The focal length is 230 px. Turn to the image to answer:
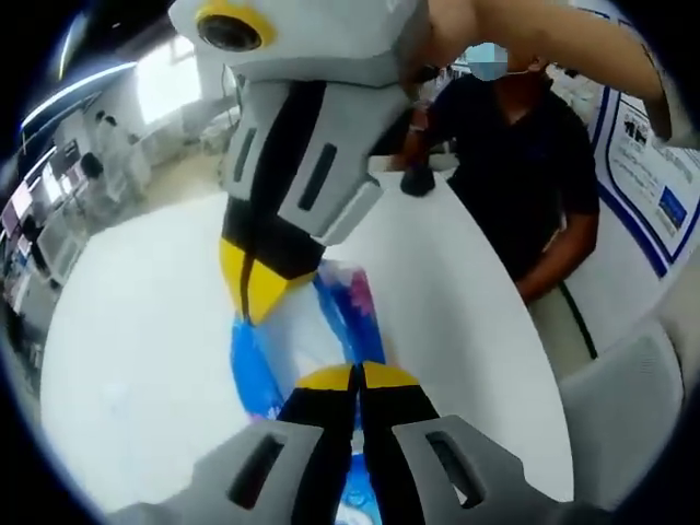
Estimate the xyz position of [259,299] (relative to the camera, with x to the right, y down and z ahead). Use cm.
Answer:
(-4.6, 1.8, 10.0)

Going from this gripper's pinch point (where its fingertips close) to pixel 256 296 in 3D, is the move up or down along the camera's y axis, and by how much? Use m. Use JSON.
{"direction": "up", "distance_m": 0.033}

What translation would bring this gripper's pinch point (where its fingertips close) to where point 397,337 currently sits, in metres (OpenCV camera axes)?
(0.044, 0.031, 0.110)

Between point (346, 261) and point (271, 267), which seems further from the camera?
point (346, 261)

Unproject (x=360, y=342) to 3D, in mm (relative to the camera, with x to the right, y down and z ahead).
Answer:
(1, 46, 123)

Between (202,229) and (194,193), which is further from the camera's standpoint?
(194,193)

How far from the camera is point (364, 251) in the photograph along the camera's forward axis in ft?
1.04

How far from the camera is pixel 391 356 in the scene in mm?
220

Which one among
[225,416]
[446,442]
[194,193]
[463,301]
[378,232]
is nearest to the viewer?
[446,442]

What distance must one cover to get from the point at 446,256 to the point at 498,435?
244mm

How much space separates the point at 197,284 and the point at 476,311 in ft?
1.25

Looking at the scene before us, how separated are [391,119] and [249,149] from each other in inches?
2.53

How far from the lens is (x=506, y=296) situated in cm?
26.1

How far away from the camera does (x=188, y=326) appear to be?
9.18 inches

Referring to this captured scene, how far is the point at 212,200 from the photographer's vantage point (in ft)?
1.40

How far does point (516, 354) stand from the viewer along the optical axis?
20.7 cm

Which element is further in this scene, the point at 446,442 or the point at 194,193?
the point at 194,193

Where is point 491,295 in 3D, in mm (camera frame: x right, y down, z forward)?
(174, 46, 263)

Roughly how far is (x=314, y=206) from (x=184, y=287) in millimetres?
318

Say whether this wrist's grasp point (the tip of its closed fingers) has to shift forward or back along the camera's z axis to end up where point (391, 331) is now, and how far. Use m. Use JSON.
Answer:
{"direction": "forward", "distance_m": 0.114}

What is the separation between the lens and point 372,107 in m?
0.07

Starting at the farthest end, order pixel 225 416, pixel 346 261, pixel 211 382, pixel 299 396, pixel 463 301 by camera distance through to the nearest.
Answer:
pixel 346 261
pixel 463 301
pixel 211 382
pixel 225 416
pixel 299 396

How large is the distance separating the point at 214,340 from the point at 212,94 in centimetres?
448.9

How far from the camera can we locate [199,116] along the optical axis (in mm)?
2754

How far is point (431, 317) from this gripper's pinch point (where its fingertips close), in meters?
0.15

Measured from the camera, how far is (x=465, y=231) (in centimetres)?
34.6

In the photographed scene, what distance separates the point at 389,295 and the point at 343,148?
0.21 m
